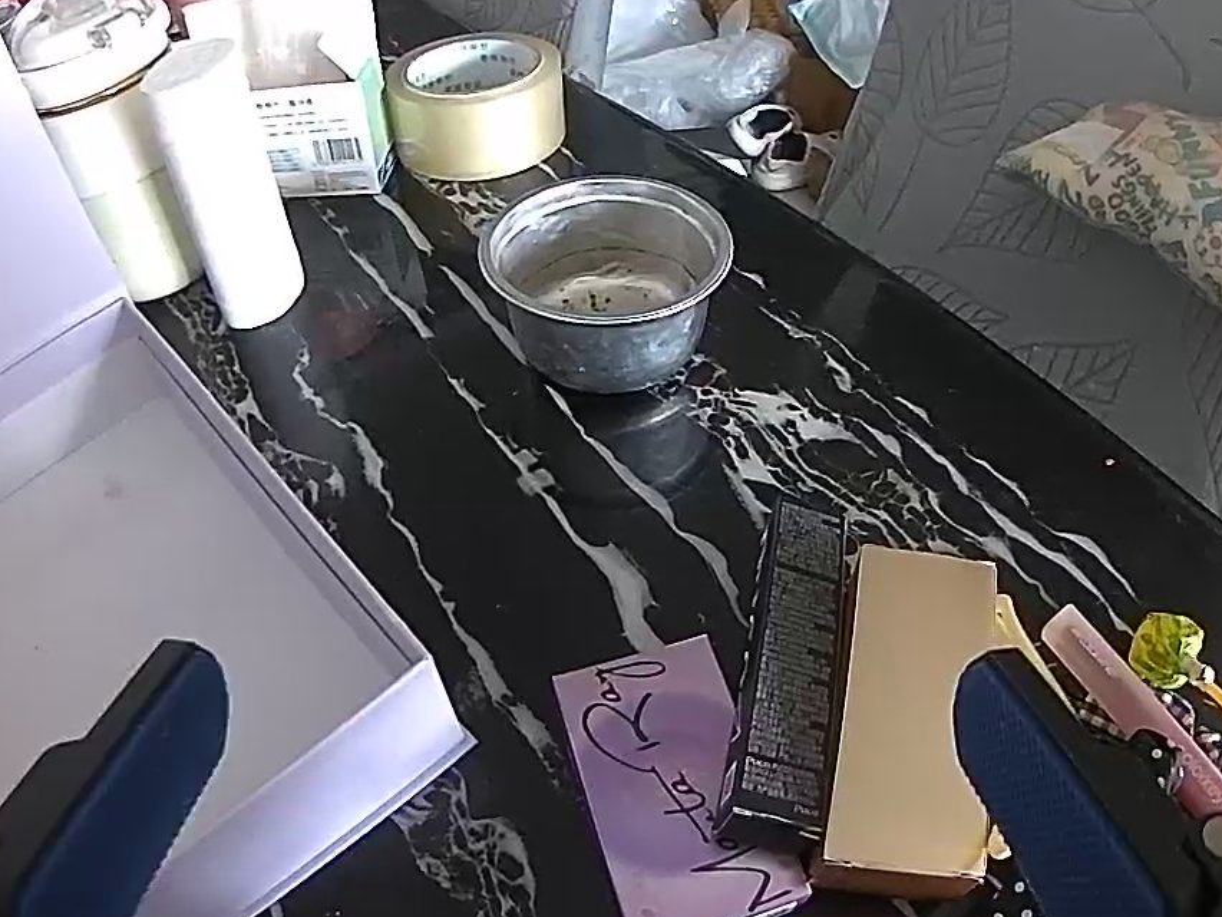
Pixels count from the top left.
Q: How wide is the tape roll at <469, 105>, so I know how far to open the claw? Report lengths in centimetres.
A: Approx. 9.8 centimetres
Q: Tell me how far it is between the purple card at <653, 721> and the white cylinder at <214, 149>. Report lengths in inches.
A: Approx. 11.2 inches
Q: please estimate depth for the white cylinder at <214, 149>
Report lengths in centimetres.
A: Approx. 34.2 centimetres
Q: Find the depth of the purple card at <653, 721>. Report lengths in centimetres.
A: Approx. 24.5 centimetres
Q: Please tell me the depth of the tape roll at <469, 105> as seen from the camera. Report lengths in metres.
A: Approx. 0.454 metres
